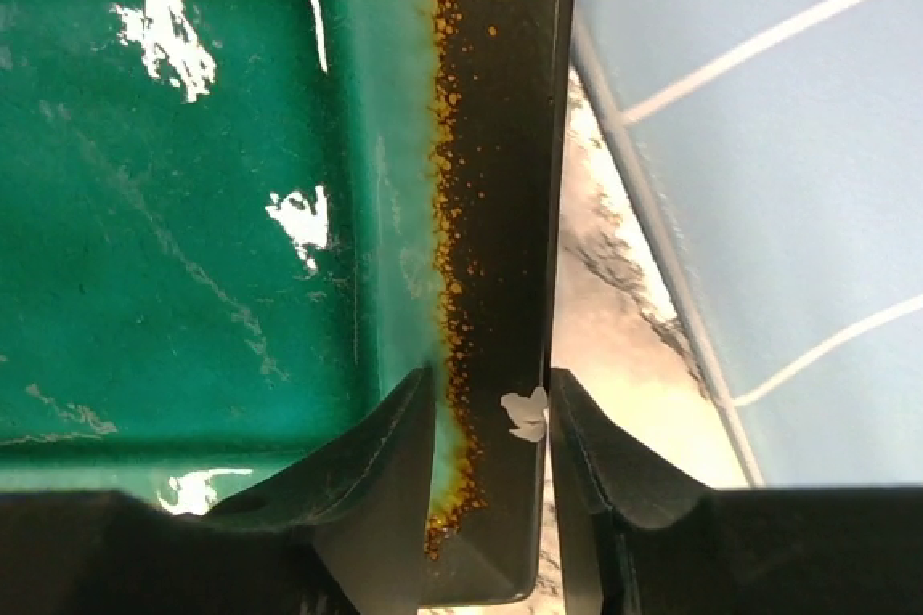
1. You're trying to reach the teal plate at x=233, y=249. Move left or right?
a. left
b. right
a
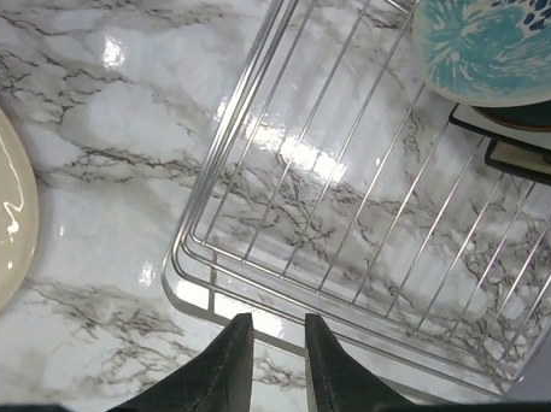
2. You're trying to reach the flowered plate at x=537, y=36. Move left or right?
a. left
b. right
b
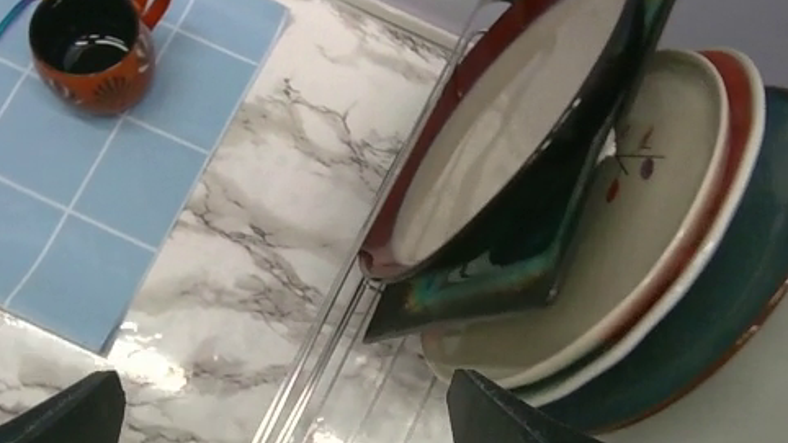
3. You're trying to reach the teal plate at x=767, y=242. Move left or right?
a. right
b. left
a
